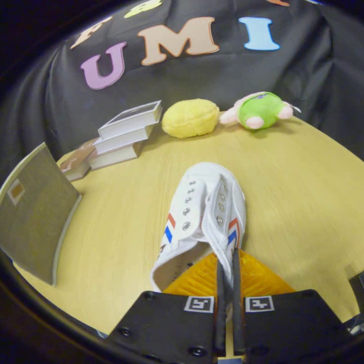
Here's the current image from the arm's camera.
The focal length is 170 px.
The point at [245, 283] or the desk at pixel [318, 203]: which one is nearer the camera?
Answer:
Between the desk at pixel [318, 203] and the point at [245, 283], the nearer to the camera turns out to be the point at [245, 283].
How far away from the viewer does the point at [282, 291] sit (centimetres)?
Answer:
In this image, the depth of the point at [282, 291] is roughly 6.4cm.
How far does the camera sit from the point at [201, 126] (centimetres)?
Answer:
Seen from the camera, the point at [201, 126] lies at a depth of 43.4cm.
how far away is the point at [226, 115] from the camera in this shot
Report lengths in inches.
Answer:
From where the picture was taken, the point at [226, 115] is about 17.4in away.
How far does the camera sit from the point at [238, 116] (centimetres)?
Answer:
The point at [238, 116] appears at a camera distance of 41.3cm.
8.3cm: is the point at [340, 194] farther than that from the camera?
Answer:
yes
